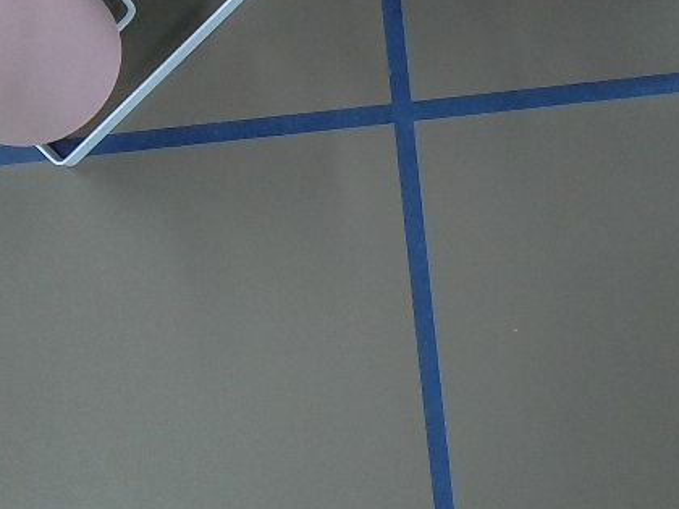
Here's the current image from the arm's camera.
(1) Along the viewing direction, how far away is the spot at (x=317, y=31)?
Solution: approximately 0.368 m
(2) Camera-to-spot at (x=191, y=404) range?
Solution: approximately 0.383 m
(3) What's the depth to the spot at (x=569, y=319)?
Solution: approximately 0.375 m
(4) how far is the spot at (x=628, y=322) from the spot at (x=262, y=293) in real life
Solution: approximately 0.182 m
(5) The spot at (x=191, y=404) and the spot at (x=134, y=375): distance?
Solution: approximately 0.032 m
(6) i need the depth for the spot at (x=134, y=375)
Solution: approximately 0.382 m
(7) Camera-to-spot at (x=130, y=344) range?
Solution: approximately 0.381 m
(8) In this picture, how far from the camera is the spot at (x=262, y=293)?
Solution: approximately 0.378 m
